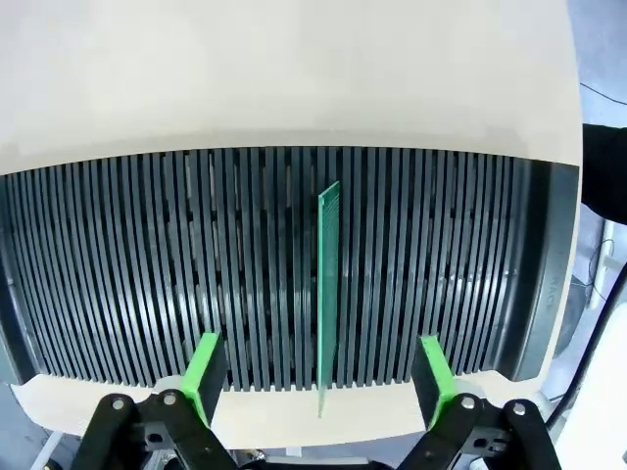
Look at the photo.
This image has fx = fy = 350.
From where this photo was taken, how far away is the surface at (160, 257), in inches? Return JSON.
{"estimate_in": 8.8}
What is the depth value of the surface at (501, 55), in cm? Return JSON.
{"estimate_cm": 21.9}
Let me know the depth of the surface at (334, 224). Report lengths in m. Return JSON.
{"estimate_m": 0.216}
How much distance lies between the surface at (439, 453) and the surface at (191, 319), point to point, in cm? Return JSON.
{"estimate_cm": 19.8}
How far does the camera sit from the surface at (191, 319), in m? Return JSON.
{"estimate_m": 0.232}
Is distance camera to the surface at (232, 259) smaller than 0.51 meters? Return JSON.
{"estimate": true}
